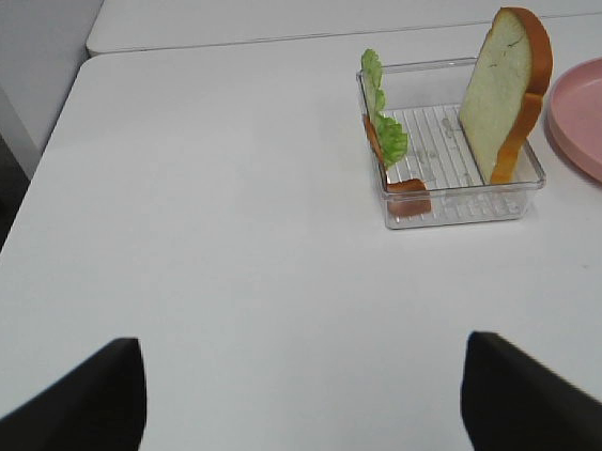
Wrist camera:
Question: Taking leftward in the camera view as positive, is the sideways position of the bread slice located at <507, 91> minus that of the gripper negative or positive?
[a] negative
[b] positive
Answer: [a]

Question: For someone facing the lens head-on, which arm, left or right, could reach the bread slice located at <507, 91> without crossing their body?
[a] right
[b] left
Answer: [b]

Question: If the next step is grabbing the lettuce leaf located at <380, 107>, which way, right or left in the camera image, should the gripper head?
[a] left
[b] right
Answer: [b]

